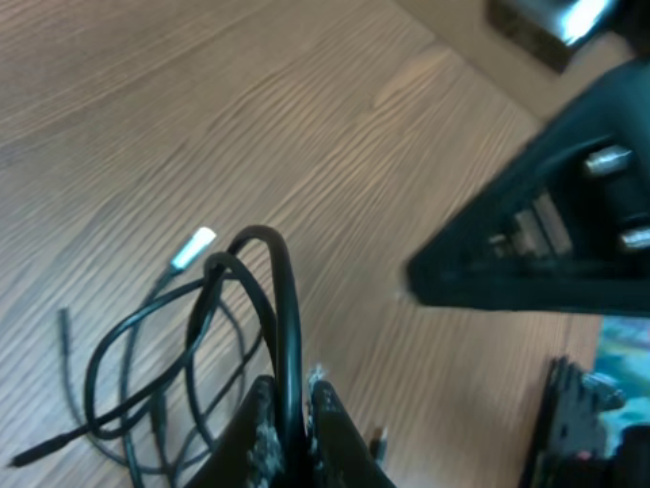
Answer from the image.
Which is the more faraway one, the spot at (392, 197) or the spot at (535, 466)?
Answer:
The spot at (392, 197) sits farther back.
Which is closer to where the photo was taken from, the spot at (182, 96) or the spot at (262, 53)?
Answer:
The spot at (182, 96) is closest.
How far does the camera sit from the spot at (295, 98)?
Answer:
55.5 centimetres.
How much distance separates the camera from the spot at (580, 82)?
Answer:
Around 69.5 centimetres.
Does the spot at (100, 110) fall at a range of less than 23 centimetres from the camera?
Answer:
nope
Distance between the spot at (182, 96) and the spot at (580, 82) please
Answer:
I'd say 59.8 centimetres.
Not the pixel distance, the real one: how far is the spot at (535, 466) from the spot at (295, 98)?
Answer:
About 48.7 centimetres, straight-line.
